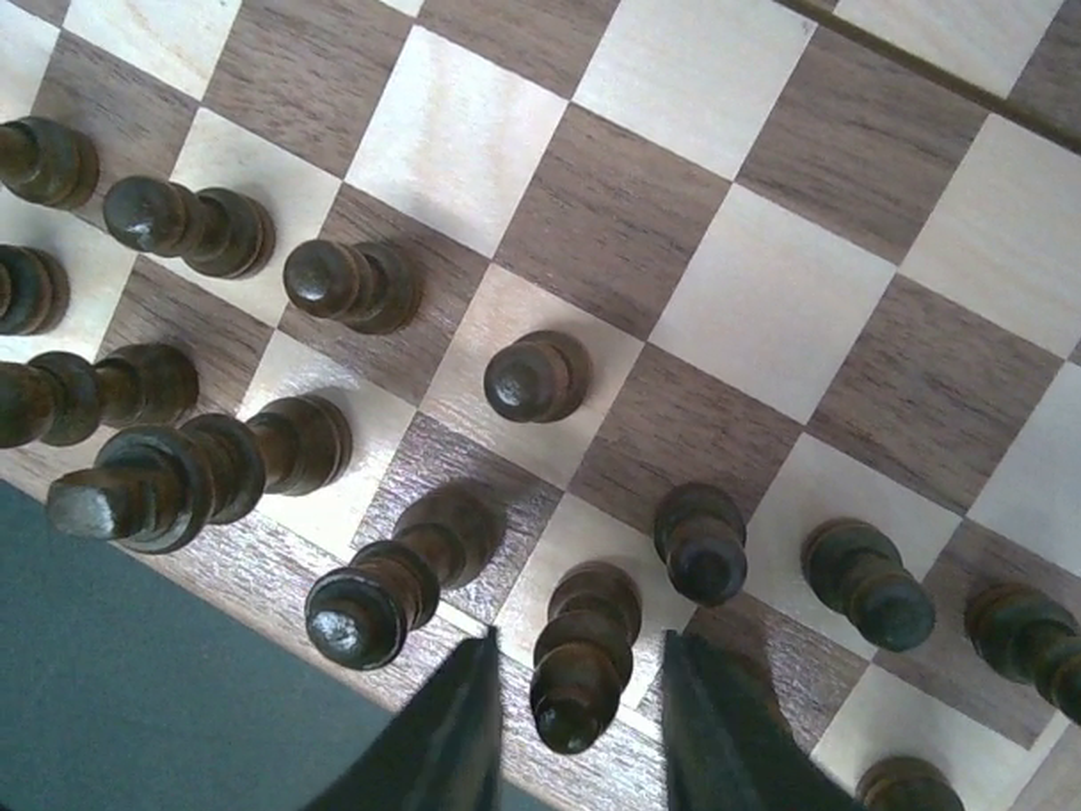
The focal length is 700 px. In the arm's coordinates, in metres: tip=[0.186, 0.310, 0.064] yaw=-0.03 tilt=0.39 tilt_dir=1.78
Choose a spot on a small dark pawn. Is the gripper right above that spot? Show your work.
Small dark pawn: pixel (216, 230)
Going straight down, the gripper lands at: (581, 671)
Offset right in the picture ≈ -0.062 m
Offset up in the picture ≈ 0.064 m
Picture right, in the arm's axes = (cos(yaw), sin(yaw)) = (cos(-0.03), sin(-0.03)) = (1.000, -0.030)
Picture up, in the arm's axes = (-sin(yaw), cos(yaw)) = (0.030, 1.000)
Move = offset right * picture right + offset up * picture up = -0.062 * (1.000, -0.030) + 0.064 * (0.030, 1.000) = (-0.060, 0.066) m
Goal = tip + move = (0.186, 0.310) + (-0.060, 0.066) = (0.126, 0.376) m
Length of the move = sqrt((-0.060)^2 + 0.066^2) = 0.089 m
Lined up (within 0.02 m)? 0.089 >= 0.02, so no
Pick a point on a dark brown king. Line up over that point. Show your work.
Dark brown king: pixel (160, 484)
Going straight down, the gripper lands at: (581, 671)
Offset right in the picture ≈ -0.049 m
Offset up in the picture ≈ 0.028 m
Picture right, in the arm's axes = (cos(yaw), sin(yaw)) = (cos(-0.03), sin(-0.03)) = (1.000, -0.030)
Picture up, in the arm's axes = (-sin(yaw), cos(yaw)) = (0.030, 1.000)
Move = offset right * picture right + offset up * picture up = -0.049 * (1.000, -0.030) + 0.028 * (0.030, 1.000) = (-0.048, 0.029) m
Goal = tip + move = (0.186, 0.310) + (-0.048, 0.029) = (0.138, 0.339) m
Length of the move = sqrt((-0.048)^2 + 0.029^2) = 0.056 m
Lined up before moving (within 0.02 m)? 0.056 >= 0.02, so no
